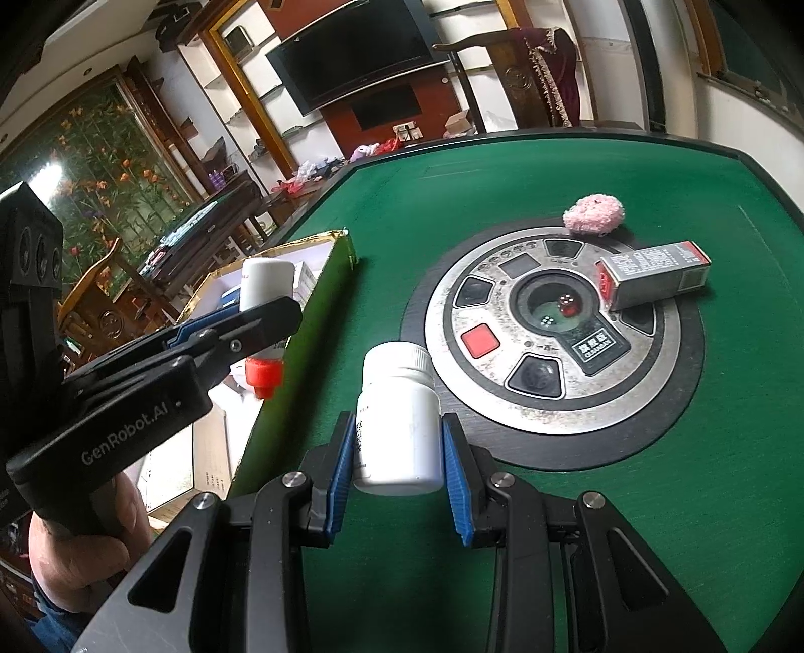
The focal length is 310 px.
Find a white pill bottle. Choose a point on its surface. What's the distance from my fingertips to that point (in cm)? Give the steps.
Where the fingertips would meet: at (401, 427), depth ≈ 12.9 cm
White pill bottle: at (400, 422), depth ≈ 10.5 cm
Ahead = object depth − fingertip depth = 10.5 − 12.9 = -2.4 cm
Right of the fingertips ≈ -0.1 cm
Down from the fingertips ≈ -0.9 cm
Straight-line distance = √(ahead² + right² + down²) = √((-2.4)² + (-0.1)² + (-0.9)²) = 2.6 cm
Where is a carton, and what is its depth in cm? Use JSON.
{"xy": [654, 274], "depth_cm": 14.5}
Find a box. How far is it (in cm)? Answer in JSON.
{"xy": [307, 241], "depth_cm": 32.0}
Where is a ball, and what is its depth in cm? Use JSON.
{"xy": [593, 214], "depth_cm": 20.1}
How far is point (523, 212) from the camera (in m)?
0.280
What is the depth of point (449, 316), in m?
0.227
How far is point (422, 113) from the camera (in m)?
1.757
